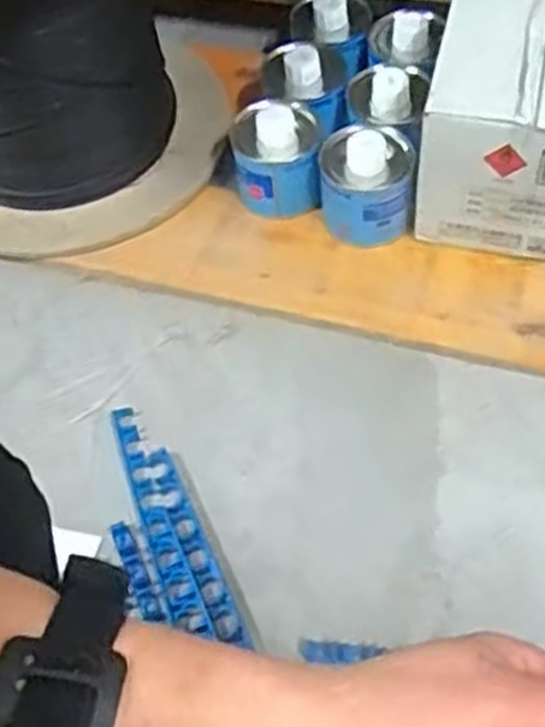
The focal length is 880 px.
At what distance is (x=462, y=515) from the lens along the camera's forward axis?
79.2cm

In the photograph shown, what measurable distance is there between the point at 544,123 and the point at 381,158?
175mm

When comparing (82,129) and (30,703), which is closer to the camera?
(30,703)

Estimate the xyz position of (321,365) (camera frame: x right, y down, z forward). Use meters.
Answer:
(0.049, 0.001, 0.865)

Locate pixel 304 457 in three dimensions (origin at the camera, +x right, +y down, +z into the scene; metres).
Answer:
(0.031, 0.088, 0.829)

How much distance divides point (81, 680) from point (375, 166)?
71.6cm

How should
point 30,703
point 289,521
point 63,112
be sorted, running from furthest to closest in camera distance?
point 63,112
point 289,521
point 30,703

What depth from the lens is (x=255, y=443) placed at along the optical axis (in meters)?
0.838

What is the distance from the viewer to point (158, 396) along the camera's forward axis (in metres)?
0.874

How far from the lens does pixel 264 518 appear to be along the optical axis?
2.675 feet

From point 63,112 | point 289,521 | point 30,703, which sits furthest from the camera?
point 63,112

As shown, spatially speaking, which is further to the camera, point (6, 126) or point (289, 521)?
point (6, 126)

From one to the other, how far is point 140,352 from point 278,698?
26.28 inches

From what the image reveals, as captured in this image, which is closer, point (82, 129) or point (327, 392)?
point (327, 392)

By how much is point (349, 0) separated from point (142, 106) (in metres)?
0.284

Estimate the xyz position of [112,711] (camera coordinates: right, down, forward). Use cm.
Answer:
(-4.5, 9.8, 25.3)

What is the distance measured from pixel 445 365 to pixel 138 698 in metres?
0.648

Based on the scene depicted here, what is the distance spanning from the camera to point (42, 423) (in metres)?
0.873

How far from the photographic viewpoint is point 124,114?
951mm

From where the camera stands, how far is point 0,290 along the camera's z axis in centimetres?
96.3

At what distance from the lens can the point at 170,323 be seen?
0.917 metres

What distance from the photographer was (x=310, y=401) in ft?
2.783

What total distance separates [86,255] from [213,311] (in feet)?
0.538
